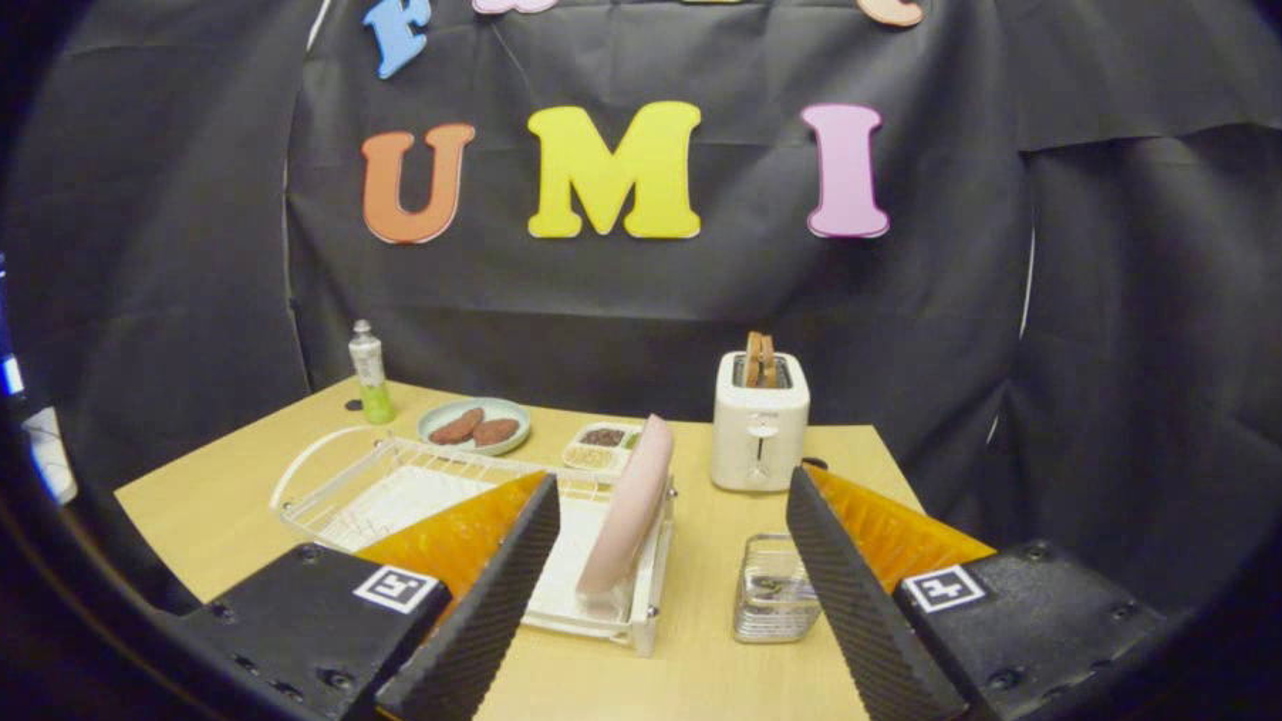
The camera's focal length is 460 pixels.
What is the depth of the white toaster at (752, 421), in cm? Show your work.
Physical size ≈ 12.0 cm
Opposite edges: (714, 419), (807, 424)
Size in pixels = √((807 - 714)² + (424 - 419)²) = 93 px
Distance = focal length · physical size / size in pixels = 460 · 12.0 / 93 = 59.4 cm
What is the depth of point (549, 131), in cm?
83.6
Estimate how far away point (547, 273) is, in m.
0.889
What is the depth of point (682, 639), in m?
0.305
